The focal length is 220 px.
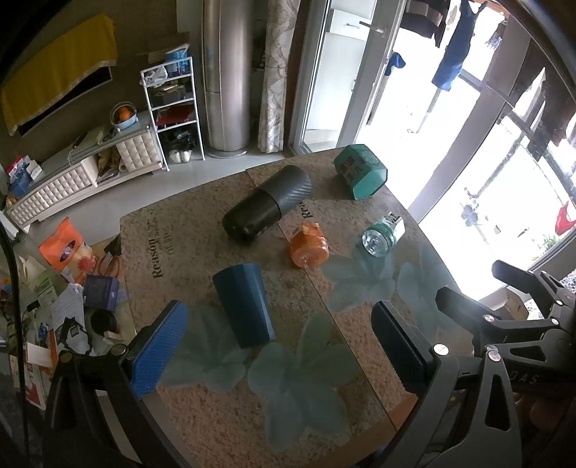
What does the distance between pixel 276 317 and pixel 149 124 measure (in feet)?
4.921

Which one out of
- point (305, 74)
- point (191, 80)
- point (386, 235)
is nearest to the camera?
point (386, 235)

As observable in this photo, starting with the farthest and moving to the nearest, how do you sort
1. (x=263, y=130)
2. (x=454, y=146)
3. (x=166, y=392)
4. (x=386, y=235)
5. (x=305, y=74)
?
(x=263, y=130), (x=305, y=74), (x=454, y=146), (x=386, y=235), (x=166, y=392)

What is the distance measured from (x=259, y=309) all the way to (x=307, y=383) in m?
0.147

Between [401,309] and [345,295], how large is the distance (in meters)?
0.122

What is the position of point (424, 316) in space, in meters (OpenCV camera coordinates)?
(0.285, 0.156, 0.359)

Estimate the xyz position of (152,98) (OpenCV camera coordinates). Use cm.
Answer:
(-82.9, -89.0, 100.0)

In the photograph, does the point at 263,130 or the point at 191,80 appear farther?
the point at 263,130

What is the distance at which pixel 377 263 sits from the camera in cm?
41.2

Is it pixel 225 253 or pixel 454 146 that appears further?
pixel 454 146

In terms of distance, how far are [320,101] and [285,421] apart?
1835 mm

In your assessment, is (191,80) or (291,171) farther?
(191,80)

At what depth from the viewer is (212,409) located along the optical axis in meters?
0.253

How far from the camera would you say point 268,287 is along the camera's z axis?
0.368 metres

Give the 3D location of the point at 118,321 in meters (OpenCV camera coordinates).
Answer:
(-0.540, 0.268, 0.538)

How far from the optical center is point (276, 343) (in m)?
0.321

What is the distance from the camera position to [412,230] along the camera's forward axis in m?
0.467

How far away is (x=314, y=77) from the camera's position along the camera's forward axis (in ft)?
3.885

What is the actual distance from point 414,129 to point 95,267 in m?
3.096

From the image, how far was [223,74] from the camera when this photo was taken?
3.529ft

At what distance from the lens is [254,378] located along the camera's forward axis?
289 mm

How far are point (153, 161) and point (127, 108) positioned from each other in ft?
1.568

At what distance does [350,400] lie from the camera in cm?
27.7
